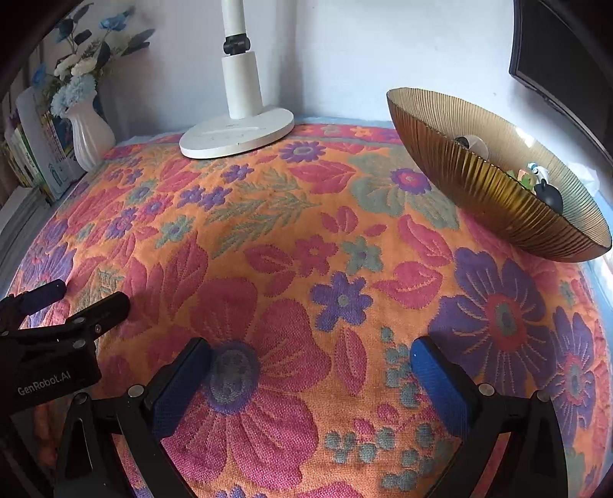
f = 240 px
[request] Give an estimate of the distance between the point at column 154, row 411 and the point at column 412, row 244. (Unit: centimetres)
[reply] 16.3 centimetres
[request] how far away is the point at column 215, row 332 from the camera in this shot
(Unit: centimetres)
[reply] 11.3 centimetres
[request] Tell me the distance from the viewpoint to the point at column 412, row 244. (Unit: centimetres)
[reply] 14.6 centimetres
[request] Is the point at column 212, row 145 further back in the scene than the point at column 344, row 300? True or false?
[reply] true
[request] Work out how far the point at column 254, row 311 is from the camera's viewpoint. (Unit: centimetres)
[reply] 12.0 centimetres
